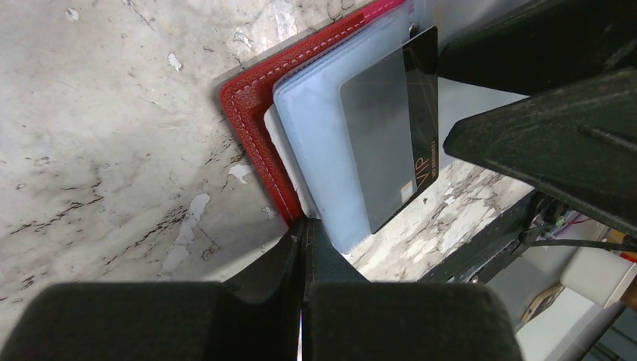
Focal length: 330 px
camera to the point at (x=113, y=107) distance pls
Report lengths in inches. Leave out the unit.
3.5
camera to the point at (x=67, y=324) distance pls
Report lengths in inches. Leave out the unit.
1.2
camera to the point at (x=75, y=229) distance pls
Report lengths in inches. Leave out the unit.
3.9
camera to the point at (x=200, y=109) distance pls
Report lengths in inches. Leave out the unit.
4.0
